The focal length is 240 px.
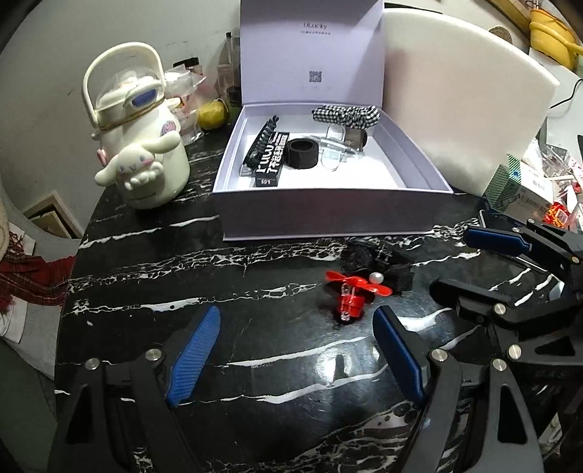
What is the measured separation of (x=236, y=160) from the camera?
0.262 m

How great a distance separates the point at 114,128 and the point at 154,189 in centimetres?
8.1

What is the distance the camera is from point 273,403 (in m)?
0.127

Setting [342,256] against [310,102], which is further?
[310,102]

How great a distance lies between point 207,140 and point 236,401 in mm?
374

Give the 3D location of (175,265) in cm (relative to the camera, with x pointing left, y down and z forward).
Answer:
(10.7, 2.6, 19.8)

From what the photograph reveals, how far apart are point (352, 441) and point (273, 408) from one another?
6.0 centimetres

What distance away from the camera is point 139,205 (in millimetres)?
227

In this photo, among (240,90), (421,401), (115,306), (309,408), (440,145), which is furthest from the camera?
(240,90)

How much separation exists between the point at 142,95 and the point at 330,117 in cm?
23.2

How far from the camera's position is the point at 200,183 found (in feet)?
0.906

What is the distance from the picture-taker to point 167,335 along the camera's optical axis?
154 mm

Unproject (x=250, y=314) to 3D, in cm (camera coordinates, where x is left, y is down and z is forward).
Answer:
(3.2, 5.9, 17.0)

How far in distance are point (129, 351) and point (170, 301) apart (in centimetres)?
6.0

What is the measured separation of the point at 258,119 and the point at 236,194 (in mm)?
213

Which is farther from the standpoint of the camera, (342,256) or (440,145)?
(440,145)

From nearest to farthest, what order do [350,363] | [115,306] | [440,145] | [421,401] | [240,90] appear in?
[421,401], [350,363], [115,306], [440,145], [240,90]

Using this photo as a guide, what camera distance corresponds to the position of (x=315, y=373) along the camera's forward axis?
5.57 inches

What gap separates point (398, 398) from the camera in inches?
4.90

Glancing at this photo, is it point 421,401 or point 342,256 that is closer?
point 421,401

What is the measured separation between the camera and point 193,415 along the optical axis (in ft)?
0.382

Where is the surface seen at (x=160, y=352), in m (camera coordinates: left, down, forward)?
(0.049, 0.042, 0.069)

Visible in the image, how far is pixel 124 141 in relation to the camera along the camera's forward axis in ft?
0.547
